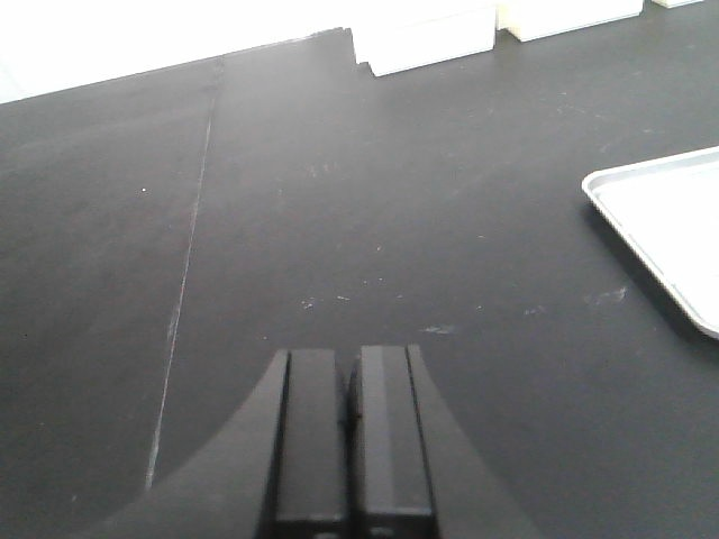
What depth would a depth sensor at the camera report for point <69, 38> in centimetres? Roughly is fine.
approx. 72 cm
How far does the camera sit from point <45, 481> in centimetres? Roughly is fine.
approx. 27 cm
Between point <300, 259> and point <666, 91>, what's closest to the camera?
point <300, 259>
